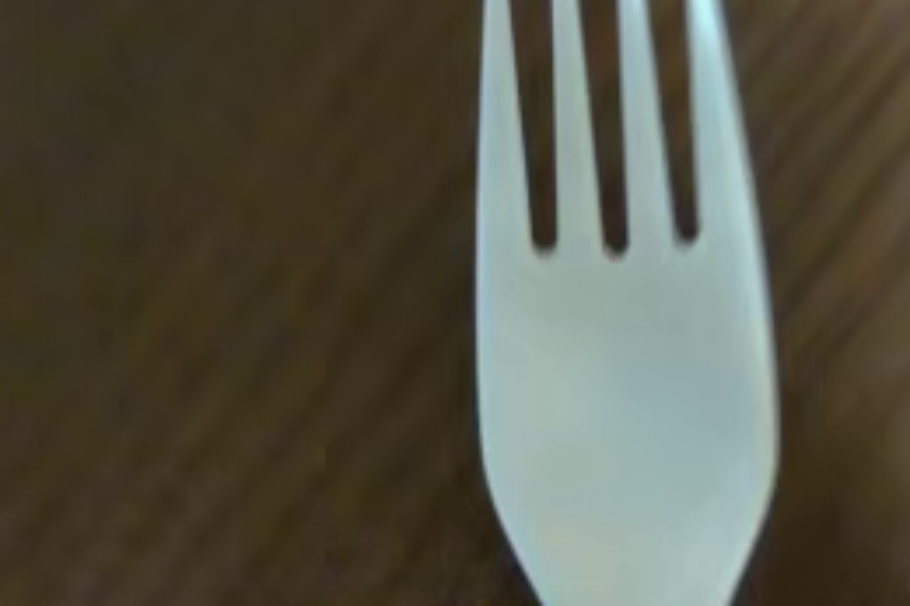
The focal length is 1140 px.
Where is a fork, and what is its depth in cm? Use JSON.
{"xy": [624, 334], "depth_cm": 9.7}
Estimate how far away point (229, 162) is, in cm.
10.5
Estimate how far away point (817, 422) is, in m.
0.102
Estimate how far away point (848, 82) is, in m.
0.099
